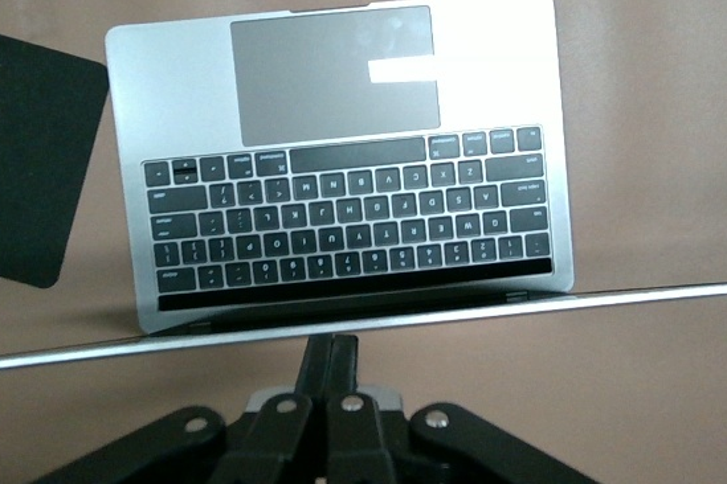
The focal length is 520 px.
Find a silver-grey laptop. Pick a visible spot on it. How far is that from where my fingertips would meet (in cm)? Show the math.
Where the fingertips would meet: at (333, 366), depth ≈ 16.4 cm
Silver-grey laptop: at (339, 165), depth ≈ 34.9 cm
Forward = object depth - fingertip depth = 34.9 - 16.4 = 18.5 cm
Right of the fingertips ≈ -0.7 cm
Down from the fingertips ≈ -6.7 cm
Straight-line distance = sqrt(forward^2 + right^2 + down^2) = sqrt(18.5^2 + (-0.7)^2 + (-6.7)^2) = 19.7 cm
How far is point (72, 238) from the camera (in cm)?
35.4
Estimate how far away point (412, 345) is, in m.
0.36
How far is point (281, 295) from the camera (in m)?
0.35
